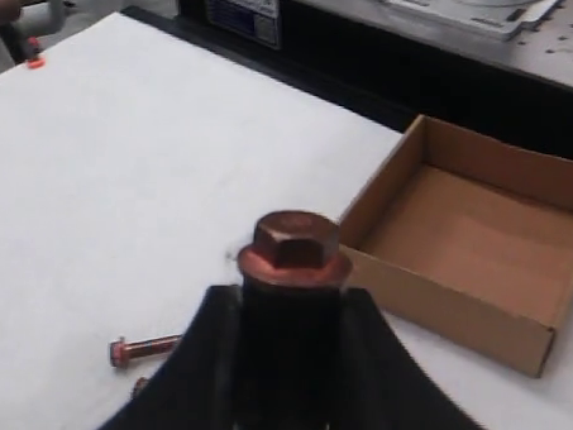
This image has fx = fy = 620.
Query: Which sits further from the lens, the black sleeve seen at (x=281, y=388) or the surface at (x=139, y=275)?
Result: surface at (x=139, y=275)
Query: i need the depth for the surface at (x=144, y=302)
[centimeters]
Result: 42.4
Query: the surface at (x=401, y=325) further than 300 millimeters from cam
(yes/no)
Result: yes
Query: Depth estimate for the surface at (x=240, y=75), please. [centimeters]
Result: 60.3
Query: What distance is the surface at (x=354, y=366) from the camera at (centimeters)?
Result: 9.2
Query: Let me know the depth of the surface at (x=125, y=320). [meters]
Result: 0.416
